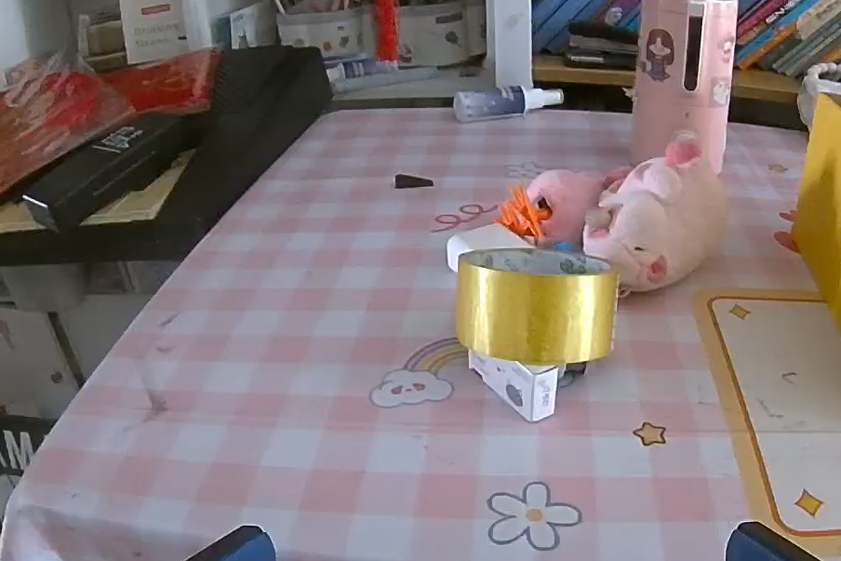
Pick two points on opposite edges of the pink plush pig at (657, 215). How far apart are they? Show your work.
Real size ≈ 7.2 cm
Endpoints: (626, 177), (698, 265)
Size in the image = √((698 − 626)² + (265 − 177)²) = 114 px
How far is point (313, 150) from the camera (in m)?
0.654
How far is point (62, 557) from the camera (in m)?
0.308
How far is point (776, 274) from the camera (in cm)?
45.9
